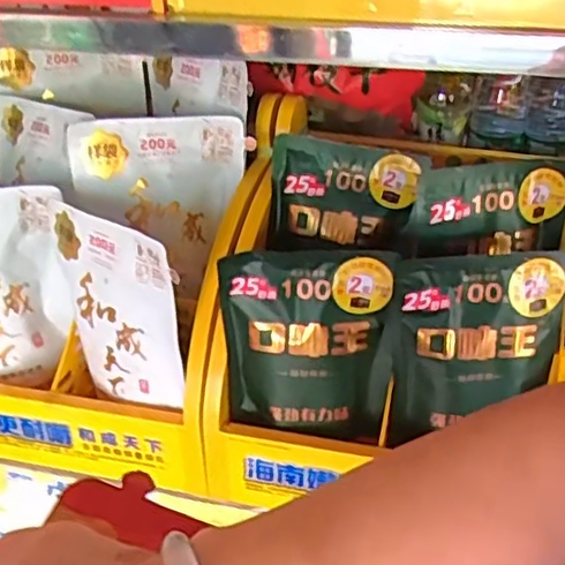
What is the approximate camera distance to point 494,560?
0.304m

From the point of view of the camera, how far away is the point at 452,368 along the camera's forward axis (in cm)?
61.4

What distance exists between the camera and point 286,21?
48.2 centimetres

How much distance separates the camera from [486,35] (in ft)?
1.398

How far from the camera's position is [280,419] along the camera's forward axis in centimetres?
65.1

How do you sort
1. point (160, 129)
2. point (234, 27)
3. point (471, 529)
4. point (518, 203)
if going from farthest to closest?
1. point (160, 129)
2. point (518, 203)
3. point (234, 27)
4. point (471, 529)

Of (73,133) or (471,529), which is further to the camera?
(73,133)

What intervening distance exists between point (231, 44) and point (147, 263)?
8.10 inches

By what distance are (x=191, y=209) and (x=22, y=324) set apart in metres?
0.219

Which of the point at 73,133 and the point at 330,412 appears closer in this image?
the point at 330,412

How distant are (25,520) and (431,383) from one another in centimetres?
51.2

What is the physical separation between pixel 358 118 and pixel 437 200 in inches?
8.26

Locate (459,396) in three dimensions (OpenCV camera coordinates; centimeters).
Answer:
(16.3, 10.5, 62.5)

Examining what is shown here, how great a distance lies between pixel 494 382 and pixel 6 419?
496mm

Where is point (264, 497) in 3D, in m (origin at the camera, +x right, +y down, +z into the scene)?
(-0.017, 0.212, 0.683)

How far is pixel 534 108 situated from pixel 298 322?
0.408 metres

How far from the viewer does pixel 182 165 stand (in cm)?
72.2

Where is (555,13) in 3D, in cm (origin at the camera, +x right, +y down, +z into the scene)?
(17.1, -16.9, 42.1)

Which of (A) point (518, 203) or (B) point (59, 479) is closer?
(A) point (518, 203)

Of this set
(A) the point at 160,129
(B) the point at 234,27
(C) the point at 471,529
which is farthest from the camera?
(A) the point at 160,129

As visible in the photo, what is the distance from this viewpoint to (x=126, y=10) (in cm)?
52.1

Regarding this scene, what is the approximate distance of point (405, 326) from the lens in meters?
0.607

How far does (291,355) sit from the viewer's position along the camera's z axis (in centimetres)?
62.4
